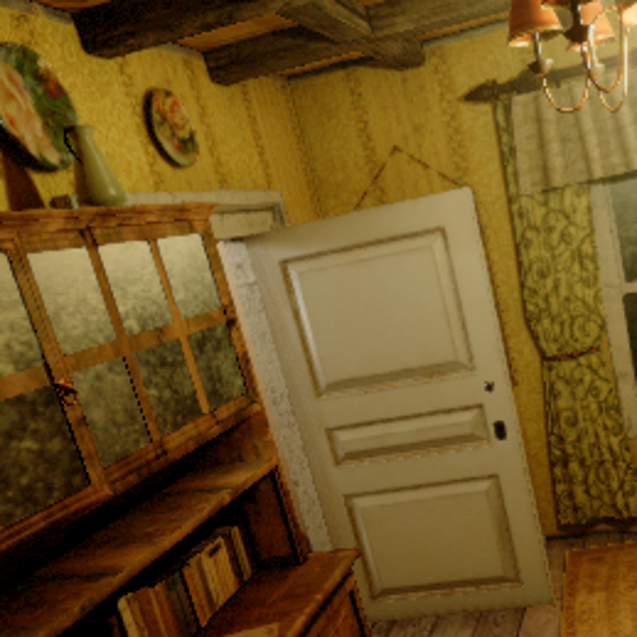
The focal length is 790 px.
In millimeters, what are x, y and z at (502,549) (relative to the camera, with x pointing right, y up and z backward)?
(927, -1168, -3776)

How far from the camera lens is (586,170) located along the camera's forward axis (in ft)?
13.0

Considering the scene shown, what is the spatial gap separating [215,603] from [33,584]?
0.66m

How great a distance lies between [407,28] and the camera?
11.6 feet

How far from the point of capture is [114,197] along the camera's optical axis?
2.60 metres

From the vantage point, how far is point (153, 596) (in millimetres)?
2347

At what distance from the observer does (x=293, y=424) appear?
4.13 metres

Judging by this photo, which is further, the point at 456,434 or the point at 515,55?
the point at 515,55

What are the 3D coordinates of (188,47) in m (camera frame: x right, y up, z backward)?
(-0.50, 1.13, -3.81)

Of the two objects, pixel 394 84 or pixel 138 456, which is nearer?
pixel 138 456

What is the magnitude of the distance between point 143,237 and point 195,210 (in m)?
0.29

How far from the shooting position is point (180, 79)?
3698 millimetres

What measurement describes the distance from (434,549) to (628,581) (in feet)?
3.40

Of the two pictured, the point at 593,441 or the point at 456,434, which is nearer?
the point at 456,434

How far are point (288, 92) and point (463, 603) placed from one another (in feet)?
9.65

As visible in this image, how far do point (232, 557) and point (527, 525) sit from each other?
164 centimetres

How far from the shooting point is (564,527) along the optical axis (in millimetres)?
4495

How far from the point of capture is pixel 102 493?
1.91 m

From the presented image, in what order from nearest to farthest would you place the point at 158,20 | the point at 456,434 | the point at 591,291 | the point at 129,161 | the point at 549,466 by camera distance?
the point at 158,20 < the point at 129,161 < the point at 456,434 < the point at 591,291 < the point at 549,466

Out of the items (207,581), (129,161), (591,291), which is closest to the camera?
(207,581)

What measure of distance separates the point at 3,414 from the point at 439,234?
2.31 metres

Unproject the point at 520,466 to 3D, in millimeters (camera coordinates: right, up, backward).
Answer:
(979, -715, -3663)

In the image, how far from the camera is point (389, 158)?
179 inches
